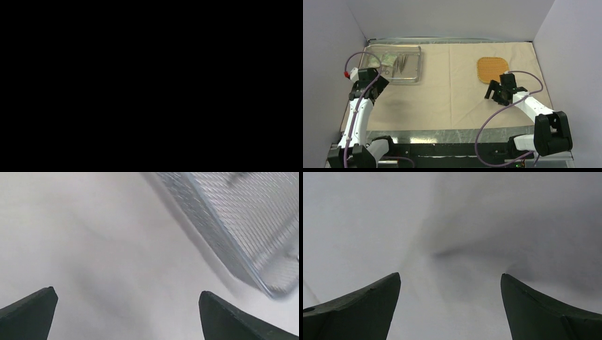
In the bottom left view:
Tell me the gap between the fingertips and the tray at column 272, row 195.
Options: 0.288 m | 0.137 m
0.288 m
